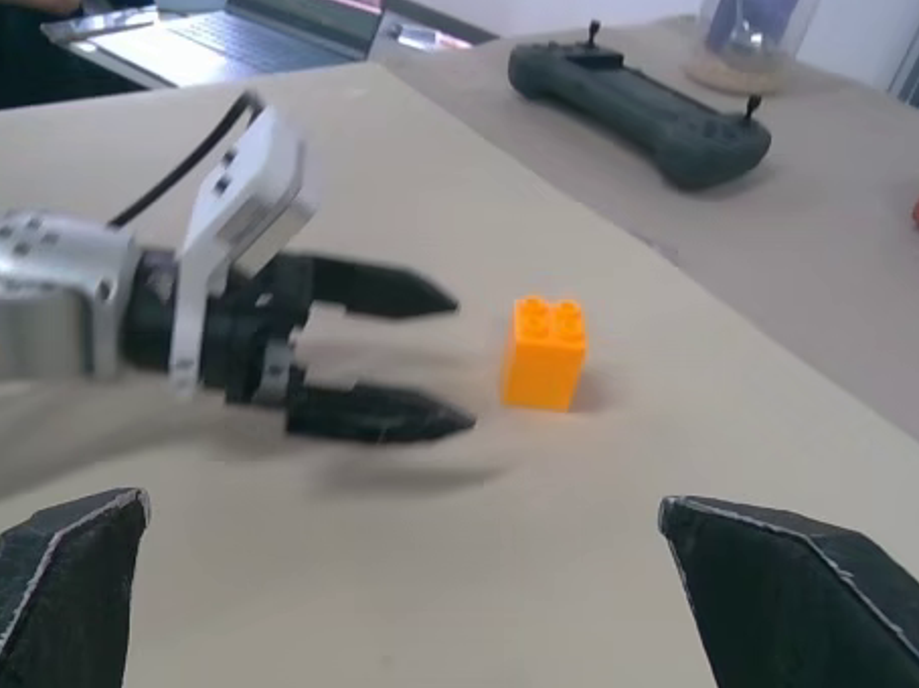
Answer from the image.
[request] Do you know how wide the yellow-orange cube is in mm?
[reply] 33 mm
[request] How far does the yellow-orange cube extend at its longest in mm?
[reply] 46 mm
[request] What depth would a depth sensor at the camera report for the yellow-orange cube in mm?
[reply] 346 mm
